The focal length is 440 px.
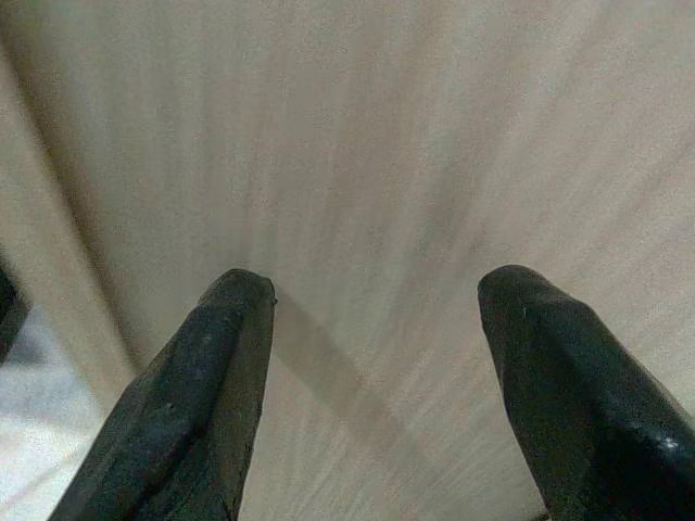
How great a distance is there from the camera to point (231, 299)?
0.254 feet

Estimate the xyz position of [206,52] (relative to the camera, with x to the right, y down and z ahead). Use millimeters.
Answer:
(-22, -32, 69)

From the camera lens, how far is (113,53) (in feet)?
0.22

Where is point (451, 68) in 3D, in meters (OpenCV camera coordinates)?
(0.017, -0.031, 0.071)

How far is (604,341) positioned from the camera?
0.07 m

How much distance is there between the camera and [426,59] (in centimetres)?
7.0

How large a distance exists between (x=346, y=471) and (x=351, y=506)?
2.37 inches

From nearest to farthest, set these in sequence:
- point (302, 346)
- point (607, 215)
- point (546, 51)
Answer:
point (546, 51), point (607, 215), point (302, 346)

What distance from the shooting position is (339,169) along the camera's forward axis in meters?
0.09

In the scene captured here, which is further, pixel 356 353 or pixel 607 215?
pixel 356 353

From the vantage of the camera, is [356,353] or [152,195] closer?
[152,195]

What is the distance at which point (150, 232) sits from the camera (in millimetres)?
95

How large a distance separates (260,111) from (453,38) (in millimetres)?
34

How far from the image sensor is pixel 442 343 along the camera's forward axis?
12.8 cm

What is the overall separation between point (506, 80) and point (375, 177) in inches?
1.12

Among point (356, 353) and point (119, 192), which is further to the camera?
point (356, 353)

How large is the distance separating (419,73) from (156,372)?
0.06 meters

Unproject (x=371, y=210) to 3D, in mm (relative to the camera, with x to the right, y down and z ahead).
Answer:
(5, -10, 92)

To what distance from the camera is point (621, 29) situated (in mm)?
67

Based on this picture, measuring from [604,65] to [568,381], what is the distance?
0.05 meters

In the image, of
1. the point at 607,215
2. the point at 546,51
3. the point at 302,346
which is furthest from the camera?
the point at 302,346

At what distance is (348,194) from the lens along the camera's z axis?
8.9 cm
